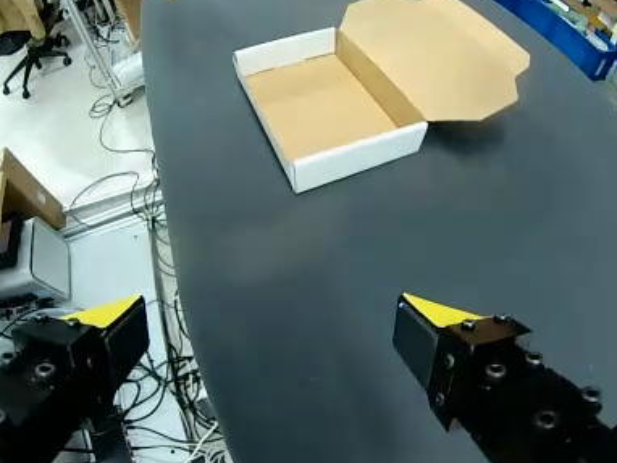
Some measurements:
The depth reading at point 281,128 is 351 mm.
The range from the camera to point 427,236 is 291 mm.
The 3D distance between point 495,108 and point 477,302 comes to 183 mm.
